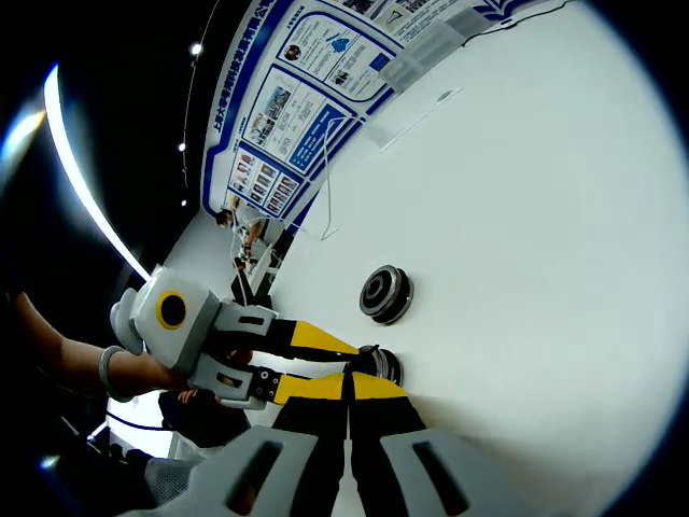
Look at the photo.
**Question:** What is the distance between the camera and the spot at pixel (265, 200)? Tell me briefly.
**Answer:** 337.5 centimeters.

**Question:** Relative to the camera, is the spot at pixel (508, 364) nearer than the spot at pixel (418, 271)? Answer yes or no.
**Answer:** yes

**Question:** Which is the far one, the spot at pixel (209, 302) or the spot at pixel (266, 249)? Answer in a sentence.
**Answer:** The spot at pixel (266, 249) is further away.

**Question:** What's the camera's distance to the spot at pixel (444, 378)? Tell me briefly.
**Answer:** Depth: 10.4 centimeters.

**Question:** I need to know: is the spot at pixel (415, 93) over 30 centimeters from the camera? Answer yes or no.
**Answer:** yes

**Question:** Between the spot at pixel (508, 364) and the spot at pixel (265, 200), how far is it? Tell me briefly.
**Answer:** Approximately 374.5 centimeters.

